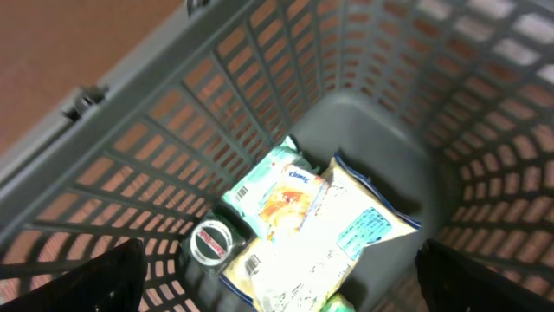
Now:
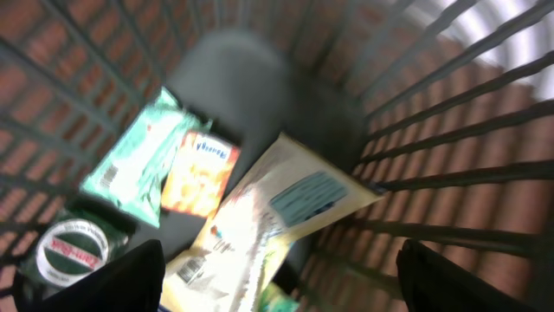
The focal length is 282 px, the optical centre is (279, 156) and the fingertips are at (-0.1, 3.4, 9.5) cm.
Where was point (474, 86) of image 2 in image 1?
out of view
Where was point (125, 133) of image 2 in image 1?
[256, 165]
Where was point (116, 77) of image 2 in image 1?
[254, 120]
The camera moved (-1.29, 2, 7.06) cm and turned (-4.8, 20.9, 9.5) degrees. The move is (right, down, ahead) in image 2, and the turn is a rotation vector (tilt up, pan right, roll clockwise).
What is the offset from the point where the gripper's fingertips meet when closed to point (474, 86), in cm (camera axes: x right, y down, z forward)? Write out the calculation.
In image 1: out of view, so can't triangulate
Depth ~ 20.1 cm
Right of the camera ~ 14.1 cm
Down from the camera ~ -5.1 cm
From the fingertips = (right, down, depth) - fingertips = (14.1, -5.1, 20.1) - (-0.1, 3.4, 9.5) = (14.2, -8.5, 10.6) cm
Between the fingers? no
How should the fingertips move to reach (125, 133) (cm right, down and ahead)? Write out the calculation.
In image 1: (256, 165)
Lens distortion: small
With the camera's turn undone = (256, 165) rotated by (4.8, -20.9, -9.5) degrees = (145, 154)
Parallax in y = 154 - 133 = 21 px
Pixels from centre = 154 - 156 = -2 px
Depth = (focal length * move down - pixels from centre * move ahead) / parallax = (282 * 2 - (-2) * 7.06) / 21 = (564 - (-14.12)) / 21 = 578.12 / 21 = 27.5 cm
Right of the camera = (x - centre x) * depth / focal length = (125 - 279) * 27.5 / 282 = -15.0 cm
Down from the camera = (y - centre y) * depth / focal length = (133 - 156) * 27.5 / 282 = -2.2 cm
From the fingertips = (right, down, depth) - fingertips = (-15.0, -2.2, 27.5) - (-0.1, 3.4, 9.5) = (-14.9, -5.6, 18.0) cm
Between the fingers? no
